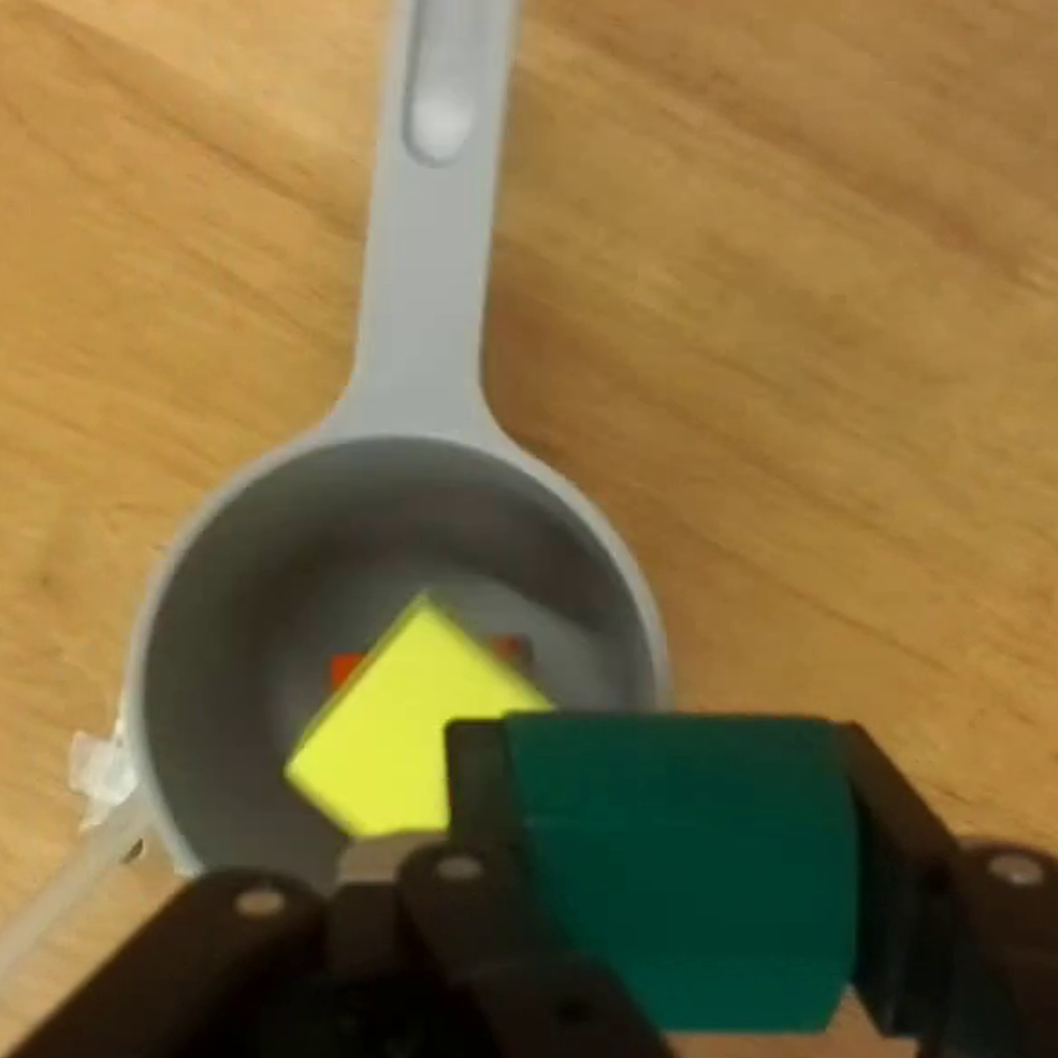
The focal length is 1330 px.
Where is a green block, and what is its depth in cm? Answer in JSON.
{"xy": [683, 807], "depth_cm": 14.2}
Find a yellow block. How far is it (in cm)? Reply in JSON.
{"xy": [433, 680], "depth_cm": 19.1}
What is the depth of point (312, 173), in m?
0.250
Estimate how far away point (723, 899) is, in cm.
14.2
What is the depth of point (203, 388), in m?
0.260
